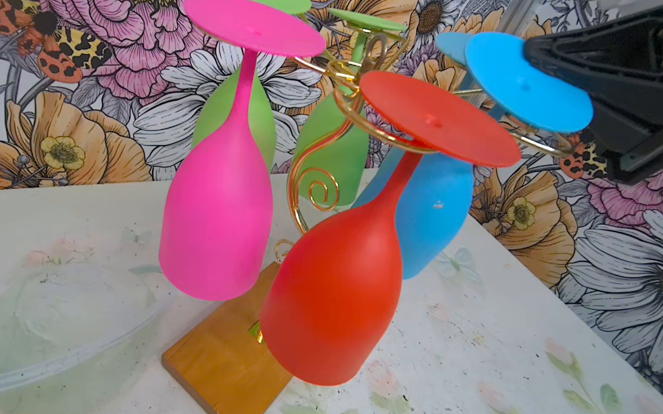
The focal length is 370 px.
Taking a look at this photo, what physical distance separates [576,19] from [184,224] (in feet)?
2.762

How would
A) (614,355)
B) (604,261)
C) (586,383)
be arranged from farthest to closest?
(604,261)
(614,355)
(586,383)

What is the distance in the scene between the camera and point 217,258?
0.239m

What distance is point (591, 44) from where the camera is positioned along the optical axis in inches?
10.21

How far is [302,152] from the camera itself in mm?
316

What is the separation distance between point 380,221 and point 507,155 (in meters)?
0.064

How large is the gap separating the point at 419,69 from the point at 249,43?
71.3 cm

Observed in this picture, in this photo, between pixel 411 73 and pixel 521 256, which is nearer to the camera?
pixel 411 73

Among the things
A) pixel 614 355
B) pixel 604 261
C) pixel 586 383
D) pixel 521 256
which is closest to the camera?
pixel 586 383

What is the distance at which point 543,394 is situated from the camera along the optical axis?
0.558 meters

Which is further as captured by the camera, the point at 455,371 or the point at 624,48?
the point at 455,371

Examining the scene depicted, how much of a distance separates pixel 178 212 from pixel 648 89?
271 millimetres

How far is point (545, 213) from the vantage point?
849 millimetres

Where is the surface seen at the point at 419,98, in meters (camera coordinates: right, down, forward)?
(0.039, -0.047, 0.189)

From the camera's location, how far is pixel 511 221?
0.903m

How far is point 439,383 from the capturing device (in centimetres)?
50.5

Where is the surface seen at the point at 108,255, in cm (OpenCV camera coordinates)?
(-30.8, 6.2, 45.6)

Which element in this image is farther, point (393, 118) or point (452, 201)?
point (452, 201)

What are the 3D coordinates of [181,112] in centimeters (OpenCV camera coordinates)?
(-25.2, -14.6, 58.8)

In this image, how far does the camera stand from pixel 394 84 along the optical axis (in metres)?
0.191

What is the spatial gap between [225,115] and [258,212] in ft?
0.337

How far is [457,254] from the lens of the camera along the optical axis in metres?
0.754

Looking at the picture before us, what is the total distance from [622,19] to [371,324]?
219mm
